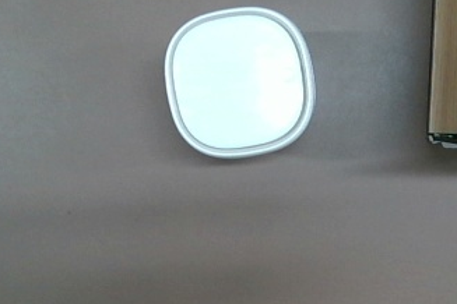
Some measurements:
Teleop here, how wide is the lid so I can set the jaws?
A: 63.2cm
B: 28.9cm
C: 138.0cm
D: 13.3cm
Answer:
D
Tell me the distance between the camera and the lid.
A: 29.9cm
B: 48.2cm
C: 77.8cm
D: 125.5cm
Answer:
B
